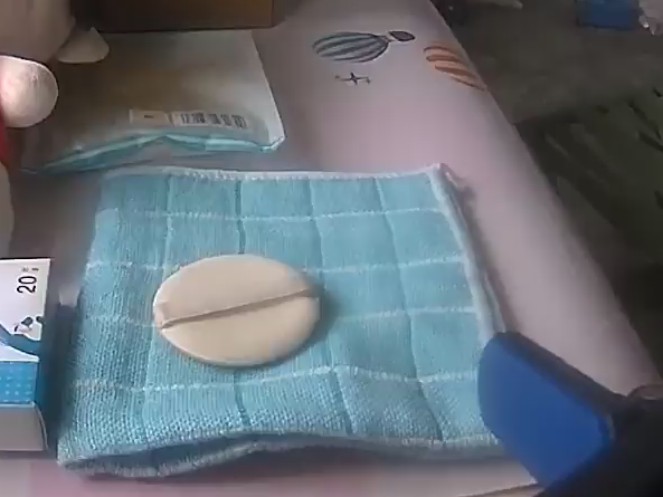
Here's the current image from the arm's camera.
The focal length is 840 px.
width of the round powder puff: 51 millimetres.
farther item, the round powder puff vs the flat packet: The flat packet.
